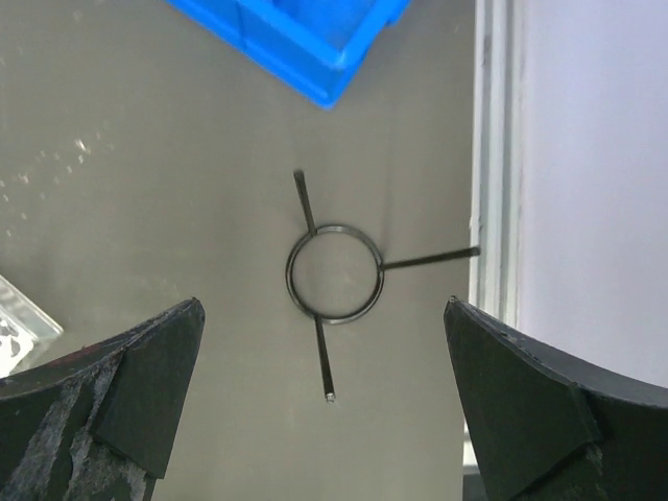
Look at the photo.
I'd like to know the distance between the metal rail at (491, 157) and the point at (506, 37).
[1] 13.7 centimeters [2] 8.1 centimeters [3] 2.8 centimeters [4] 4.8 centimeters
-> 1
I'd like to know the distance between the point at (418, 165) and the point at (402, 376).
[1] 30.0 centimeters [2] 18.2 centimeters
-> 2
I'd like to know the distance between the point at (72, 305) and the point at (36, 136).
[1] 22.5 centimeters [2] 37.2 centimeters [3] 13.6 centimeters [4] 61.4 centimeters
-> 3
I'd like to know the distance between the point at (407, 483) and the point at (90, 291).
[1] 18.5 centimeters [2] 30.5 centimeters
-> 2
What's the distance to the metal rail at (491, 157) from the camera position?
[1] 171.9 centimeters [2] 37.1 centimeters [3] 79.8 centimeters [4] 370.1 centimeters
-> 2
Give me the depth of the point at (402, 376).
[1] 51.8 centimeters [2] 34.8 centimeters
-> 2
